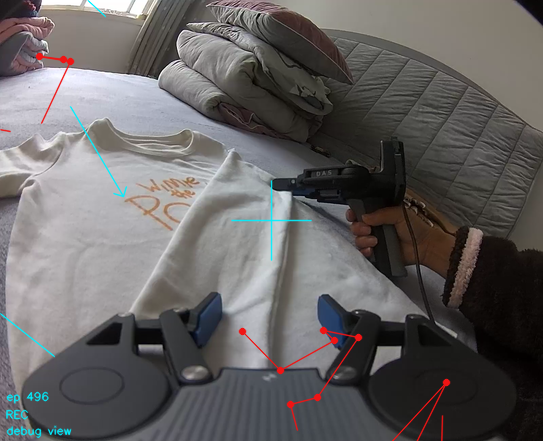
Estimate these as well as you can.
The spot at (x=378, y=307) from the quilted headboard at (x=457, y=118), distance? 87.6cm
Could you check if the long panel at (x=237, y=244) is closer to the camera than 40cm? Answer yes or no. yes
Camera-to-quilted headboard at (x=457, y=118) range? 65.1cm
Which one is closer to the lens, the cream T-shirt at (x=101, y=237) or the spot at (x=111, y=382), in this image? the spot at (x=111, y=382)
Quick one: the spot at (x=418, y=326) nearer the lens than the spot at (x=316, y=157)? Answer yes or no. yes
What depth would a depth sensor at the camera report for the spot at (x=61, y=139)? 20.8cm
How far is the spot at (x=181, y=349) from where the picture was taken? 7.0cm
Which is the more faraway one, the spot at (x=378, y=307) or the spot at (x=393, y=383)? the spot at (x=378, y=307)
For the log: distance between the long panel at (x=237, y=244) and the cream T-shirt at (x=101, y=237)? 11.4cm
